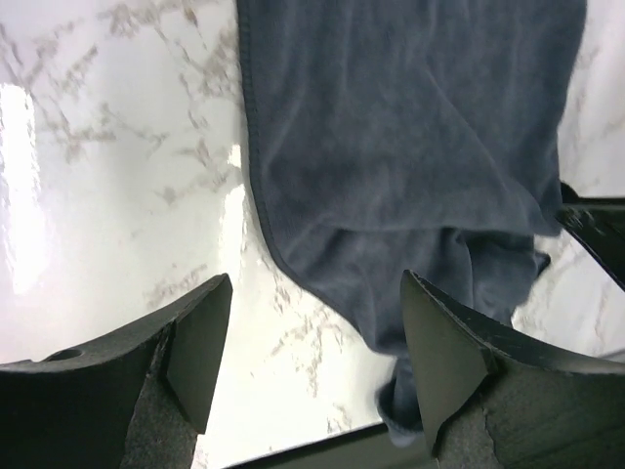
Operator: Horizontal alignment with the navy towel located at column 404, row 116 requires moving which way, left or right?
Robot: right
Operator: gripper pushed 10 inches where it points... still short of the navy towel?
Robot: No
